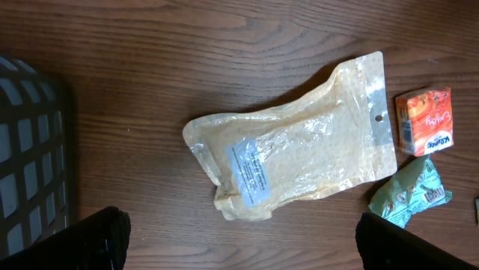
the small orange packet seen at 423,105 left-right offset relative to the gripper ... 21.2 cm right
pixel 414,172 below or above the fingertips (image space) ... above
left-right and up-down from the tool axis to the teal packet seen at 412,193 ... 21.1 cm right; 12.2 cm down
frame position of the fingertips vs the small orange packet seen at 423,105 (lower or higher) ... lower
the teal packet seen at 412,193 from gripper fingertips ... 29.3 cm
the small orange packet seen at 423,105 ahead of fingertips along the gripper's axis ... 19.5 cm
